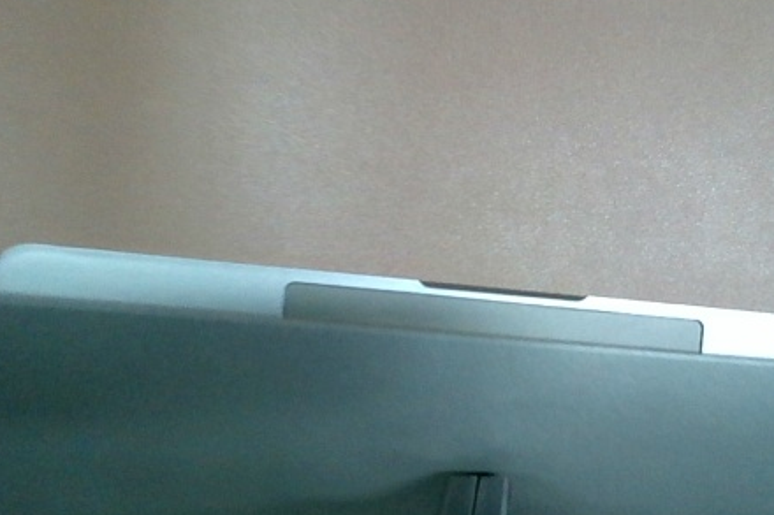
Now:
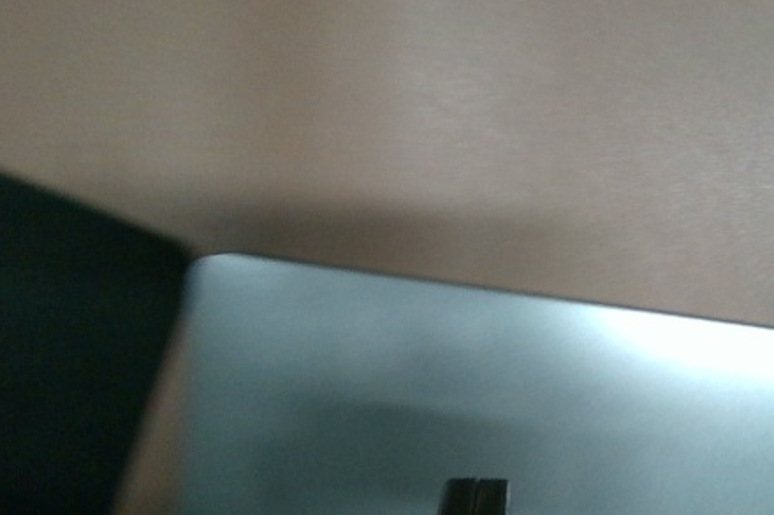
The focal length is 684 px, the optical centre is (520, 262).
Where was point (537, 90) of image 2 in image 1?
[386, 69]
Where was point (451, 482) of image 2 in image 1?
on the gripper
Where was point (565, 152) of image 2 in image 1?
[417, 130]
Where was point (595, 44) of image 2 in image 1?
[444, 24]
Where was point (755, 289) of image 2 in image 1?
[615, 263]
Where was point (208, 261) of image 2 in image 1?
[15, 253]
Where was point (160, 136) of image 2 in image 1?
out of view
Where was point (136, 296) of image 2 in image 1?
out of view
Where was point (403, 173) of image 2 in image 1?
[245, 155]
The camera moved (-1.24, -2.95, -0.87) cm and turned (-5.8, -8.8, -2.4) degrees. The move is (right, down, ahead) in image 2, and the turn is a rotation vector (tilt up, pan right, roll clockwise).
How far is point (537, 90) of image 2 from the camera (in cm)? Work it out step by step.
Same point in image 1: (386, 69)
Lens distortion: small
With the camera's turn undone = (386, 69) rotated by (5.8, 8.8, 2.4) degrees = (500, -8)
Disparity in y = -8 − 90 = -98 px
Pixels from centre = -8 − 262 = -270 px
Depth = (focal length × move down − pixels from centre × move ahead) ÷ disparity = (684 × (-2.95) − (-270) × (-0.87)) ÷ (-98) = (-2017.8 − 234.9) ÷ (-98) = -2252.7 ÷ (-98) = 23.0 cm
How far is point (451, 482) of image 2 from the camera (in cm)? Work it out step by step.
Same point in image 1: it moves with the camera, so can't triangulate
Estimated depth ≈ 16.1 cm
